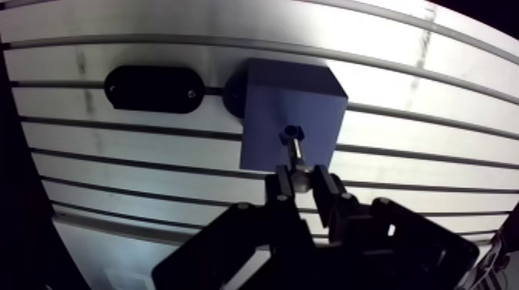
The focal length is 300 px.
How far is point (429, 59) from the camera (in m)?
0.25
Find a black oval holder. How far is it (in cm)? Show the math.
Location: (154, 87)
Endpoints: (154, 111), (156, 65)
Apparent size = sqrt((156 - 154)**2 + (111 - 65)**2) = 46 px
Physical size ~ 4.4 cm
Depth = focal length * physical size / apparent size = 300 * 4.4 / 46 = 28.7 cm
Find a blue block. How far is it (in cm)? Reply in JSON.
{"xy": [290, 116], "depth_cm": 21.6}
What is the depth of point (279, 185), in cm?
15.3
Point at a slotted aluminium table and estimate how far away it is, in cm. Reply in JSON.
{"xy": [432, 146], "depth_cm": 30.6}
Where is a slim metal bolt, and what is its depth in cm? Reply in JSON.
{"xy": [295, 152], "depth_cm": 18.9}
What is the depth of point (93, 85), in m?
0.28
